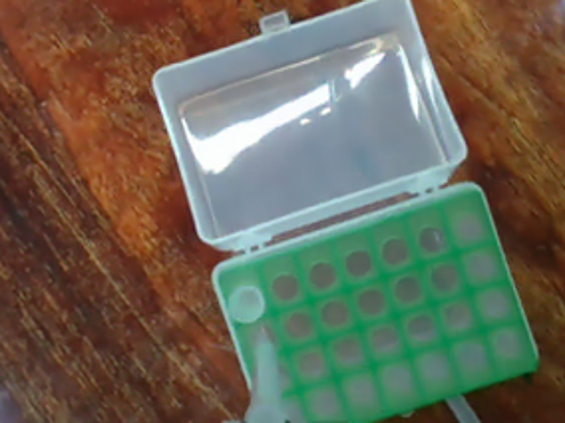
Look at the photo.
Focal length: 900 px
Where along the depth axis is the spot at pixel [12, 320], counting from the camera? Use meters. 0.559 m.
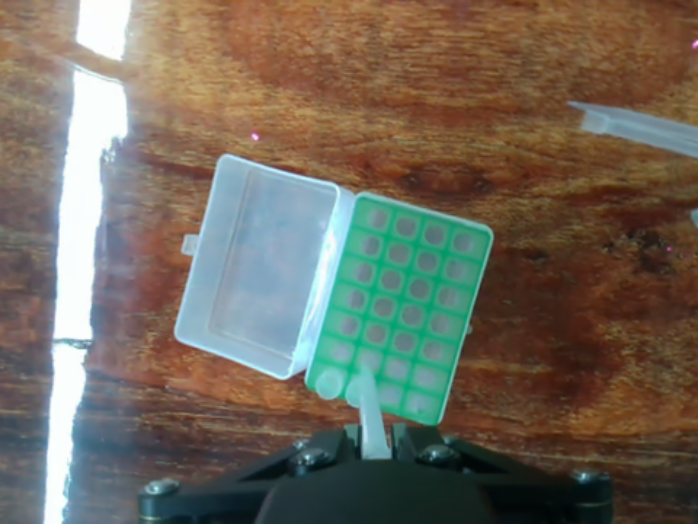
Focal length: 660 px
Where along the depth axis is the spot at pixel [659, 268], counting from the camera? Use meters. 0.503 m.
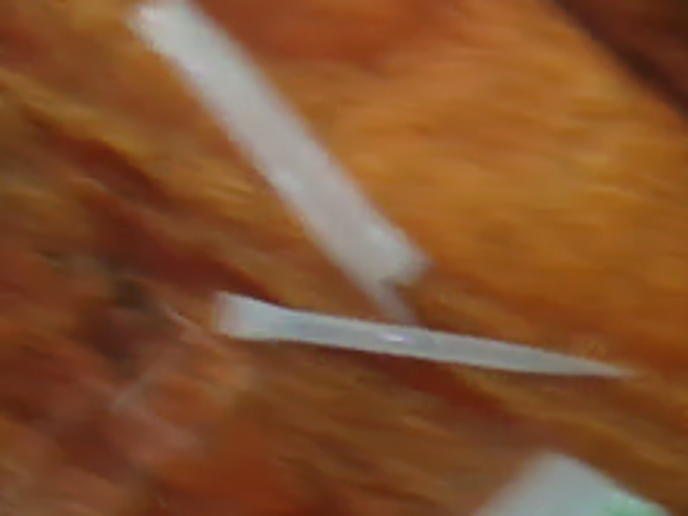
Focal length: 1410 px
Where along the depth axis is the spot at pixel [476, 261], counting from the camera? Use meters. 0.364 m.
